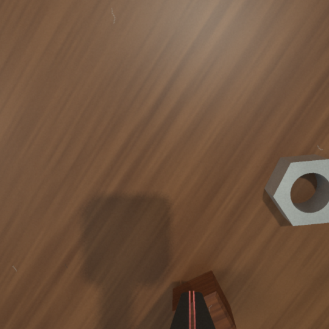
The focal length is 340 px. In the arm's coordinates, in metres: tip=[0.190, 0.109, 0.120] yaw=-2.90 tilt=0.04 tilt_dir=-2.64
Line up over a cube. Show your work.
Cube: at (211, 299)
Spot straight below the gripper: (188, 256)
Offset right in the picture ≈ 0.011 m
Offset up in the picture ≈ -0.011 m
Picture right, in the arm's axes = (cos(yaw), sin(yaw)) = (cos(-2.90), sin(-2.90)) = (-0.971, -0.239)
Picture up, in the arm's axes = (-sin(yaw), cos(yaw)) = (0.239, -0.971)
Move = offset right × picture right + offset up × picture up = 0.011 × (-0.971, -0.239) + (-0.011) × (0.239, -0.971) = (-0.013, 0.008) m
Goal = tip + move = (0.190, 0.109) + (-0.013, 0.008) = (0.177, 0.117) m
Distance to move = √((-0.013)² + 0.008²) = 0.015 m
Lined up before moving (within 0.02 m)? 0.015 < 0.02, so yes
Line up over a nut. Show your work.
Nut: at (322, 196)
Spot straight below the gripper: (188, 256)
Offset right in the picture ≈ 0.069 m
Offset up in the picture ≈ 0.034 m
Picture right, in the arm's axes = (cos(yaw), sin(yaw)) = (cos(-2.90), sin(-2.90)) = (-0.971, -0.239)
Picture up, in the arm's axes = (-sin(yaw), cos(yaw)) = (0.239, -0.971)
Move = offset right × picture right + offset up × picture up = 0.069 × (-0.971, -0.239) + 0.034 × (0.239, -0.971) = (-0.059, -0.050) m
Goal = tip + move = (0.190, 0.109) + (-0.059, -0.050) = (0.131, 0.059) m
Distance to move = √((-0.059)² + (-0.050)²) = 0.077 m
Lined up before moving (within 0.02 m)? 0.077 ≥ 0.02, so no
